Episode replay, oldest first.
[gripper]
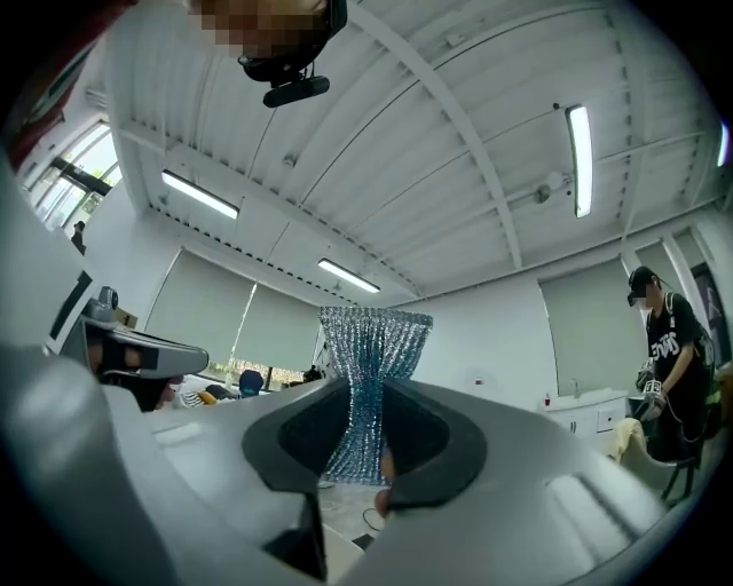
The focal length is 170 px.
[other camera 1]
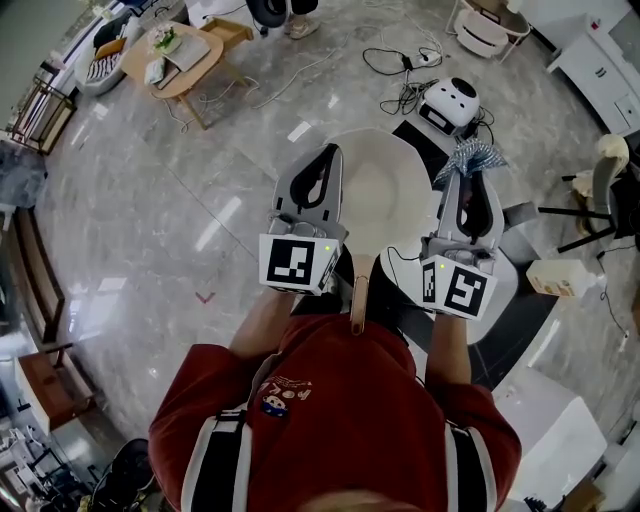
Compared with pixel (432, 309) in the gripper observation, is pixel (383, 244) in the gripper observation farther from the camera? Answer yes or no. No.
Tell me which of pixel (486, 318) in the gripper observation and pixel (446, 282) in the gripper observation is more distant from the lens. Pixel (446, 282) in the gripper observation.
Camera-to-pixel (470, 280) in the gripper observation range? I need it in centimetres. 266 centimeters.
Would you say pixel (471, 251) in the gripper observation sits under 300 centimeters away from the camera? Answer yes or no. Yes.
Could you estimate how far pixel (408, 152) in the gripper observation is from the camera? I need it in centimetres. 124 centimeters.
